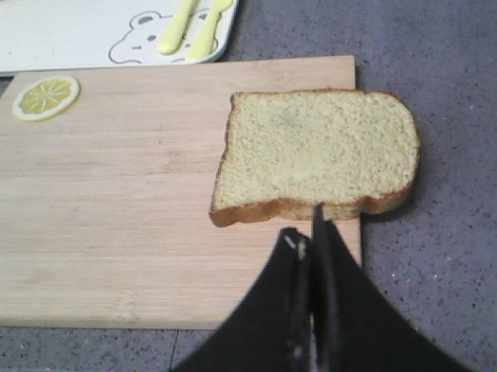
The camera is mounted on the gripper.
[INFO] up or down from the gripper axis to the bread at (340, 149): Down
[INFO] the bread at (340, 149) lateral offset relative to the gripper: Right: 23 millimeters
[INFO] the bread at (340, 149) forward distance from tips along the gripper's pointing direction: 204 millimeters
